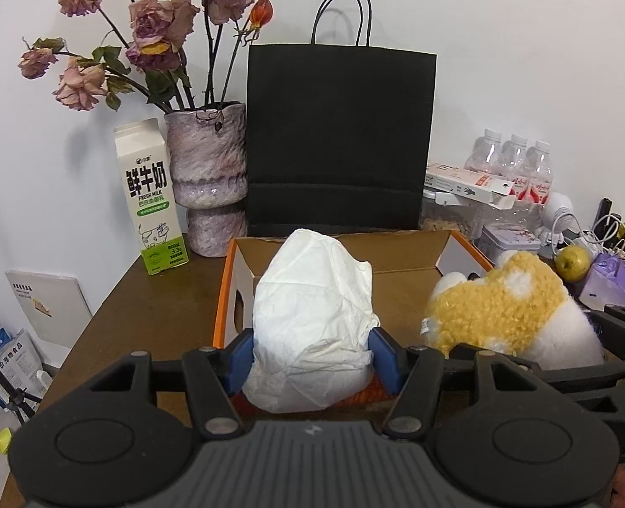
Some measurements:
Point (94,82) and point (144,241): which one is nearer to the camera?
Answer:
Point (94,82) is closer.
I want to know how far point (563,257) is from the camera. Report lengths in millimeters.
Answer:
433 mm from the camera.
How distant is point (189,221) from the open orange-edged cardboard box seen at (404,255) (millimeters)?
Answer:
~342 mm
